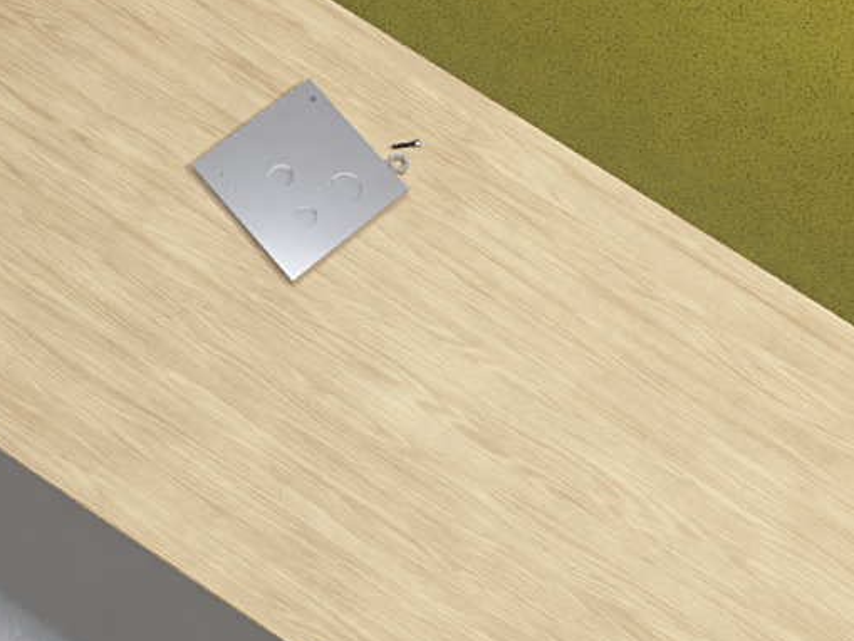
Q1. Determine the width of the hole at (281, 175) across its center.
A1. Approx. 2 centimeters.

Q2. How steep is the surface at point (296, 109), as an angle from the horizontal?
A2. Approx. 0°.

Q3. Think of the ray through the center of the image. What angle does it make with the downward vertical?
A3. Approx. 17°.

